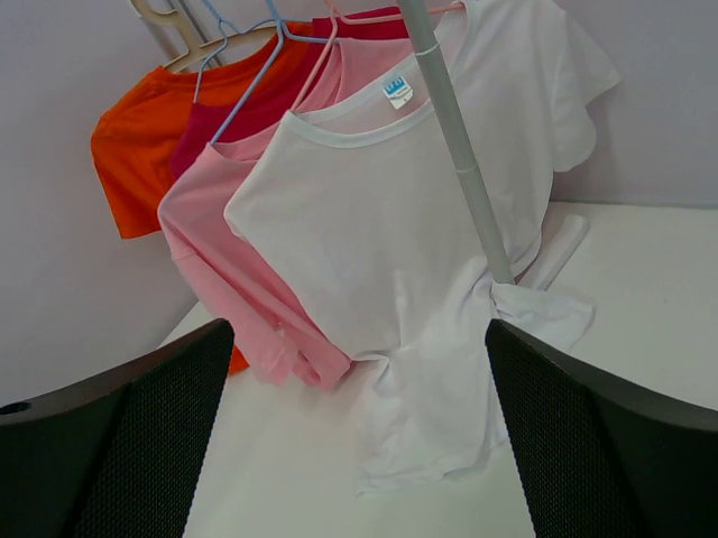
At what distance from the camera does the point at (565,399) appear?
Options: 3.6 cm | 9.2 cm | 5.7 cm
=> 9.2 cm
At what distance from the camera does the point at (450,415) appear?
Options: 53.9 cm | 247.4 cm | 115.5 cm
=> 53.9 cm
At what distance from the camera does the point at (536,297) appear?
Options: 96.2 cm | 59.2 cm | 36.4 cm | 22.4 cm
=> 59.2 cm
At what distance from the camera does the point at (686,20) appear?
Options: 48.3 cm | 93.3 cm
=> 48.3 cm
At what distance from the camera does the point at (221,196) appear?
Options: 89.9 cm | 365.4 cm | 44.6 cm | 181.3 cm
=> 44.6 cm
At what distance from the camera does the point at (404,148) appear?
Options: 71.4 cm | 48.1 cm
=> 48.1 cm
